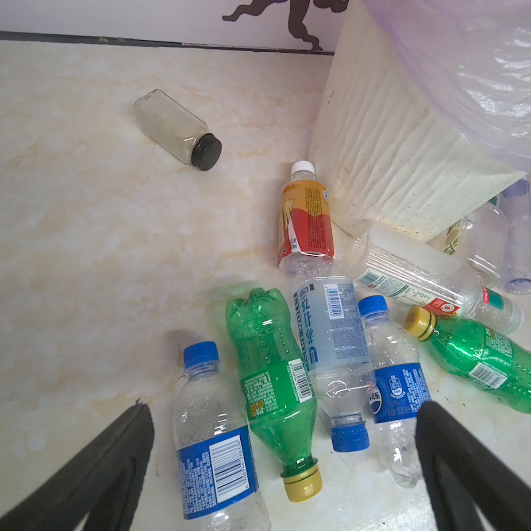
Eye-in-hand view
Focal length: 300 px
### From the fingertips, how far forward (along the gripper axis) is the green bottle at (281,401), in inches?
3.8 inches

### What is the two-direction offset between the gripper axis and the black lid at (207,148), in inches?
Left: 3.5 inches and up: 1.4 inches

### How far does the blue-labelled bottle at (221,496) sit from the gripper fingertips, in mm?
153 millimetres

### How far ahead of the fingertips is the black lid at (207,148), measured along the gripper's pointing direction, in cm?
31.1 centimetres

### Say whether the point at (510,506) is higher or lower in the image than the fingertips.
Lower

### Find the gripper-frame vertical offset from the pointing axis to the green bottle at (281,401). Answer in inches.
Down: 4.4 inches

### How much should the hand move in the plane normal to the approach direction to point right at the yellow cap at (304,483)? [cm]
Right: 1.9 centimetres and down: 16.1 centimetres

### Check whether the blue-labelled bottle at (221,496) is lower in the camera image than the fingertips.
Yes

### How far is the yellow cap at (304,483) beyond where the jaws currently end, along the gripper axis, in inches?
2.6 inches

